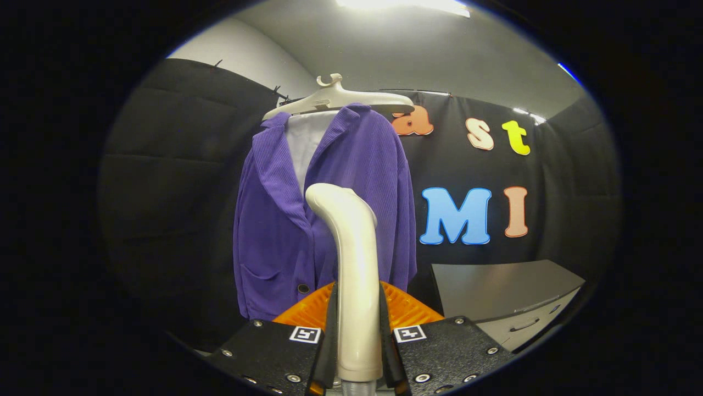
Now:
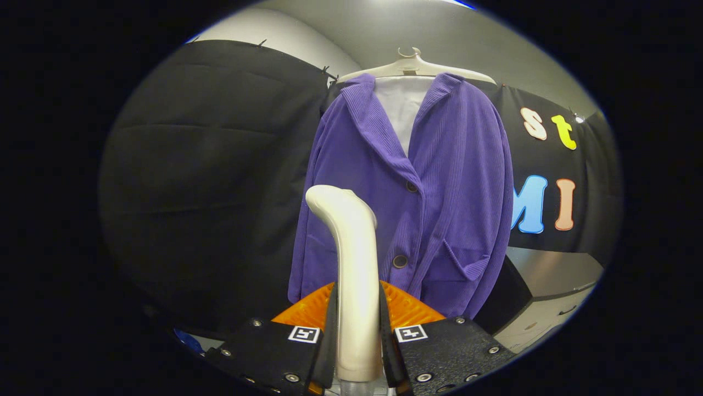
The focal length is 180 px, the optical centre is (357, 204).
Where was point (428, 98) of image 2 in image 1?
[325, 139]
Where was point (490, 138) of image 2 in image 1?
[382, 175]
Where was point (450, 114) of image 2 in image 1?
[343, 154]
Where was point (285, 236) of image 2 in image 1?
hidden
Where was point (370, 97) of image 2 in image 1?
[278, 142]
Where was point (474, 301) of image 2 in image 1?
hidden
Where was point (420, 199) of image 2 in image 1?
[310, 242]
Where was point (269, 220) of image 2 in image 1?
[223, 244]
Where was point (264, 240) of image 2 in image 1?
[221, 263]
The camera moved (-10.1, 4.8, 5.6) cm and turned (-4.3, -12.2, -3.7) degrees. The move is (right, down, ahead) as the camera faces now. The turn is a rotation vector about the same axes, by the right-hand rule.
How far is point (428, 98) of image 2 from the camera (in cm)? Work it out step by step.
In image 1: (325, 139)
Lens distortion: too large to triangulate
Depth ~ 21.9 cm
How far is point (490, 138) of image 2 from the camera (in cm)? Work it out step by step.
In image 1: (382, 175)
Lens distortion: too large to triangulate
Depth ~ 20.0 cm
